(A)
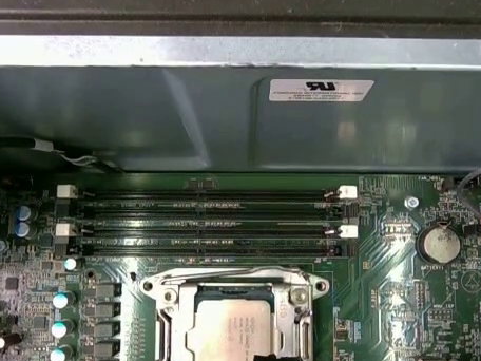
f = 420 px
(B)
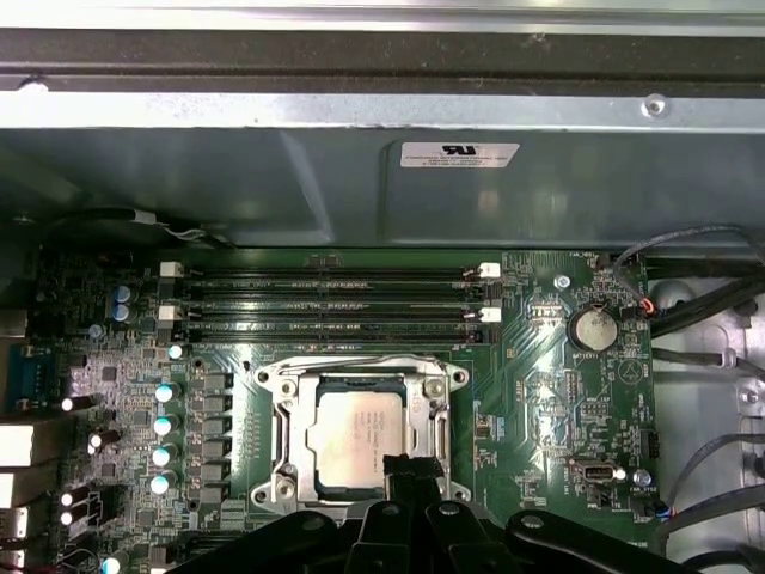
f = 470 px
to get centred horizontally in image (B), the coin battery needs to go left.
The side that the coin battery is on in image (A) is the right.
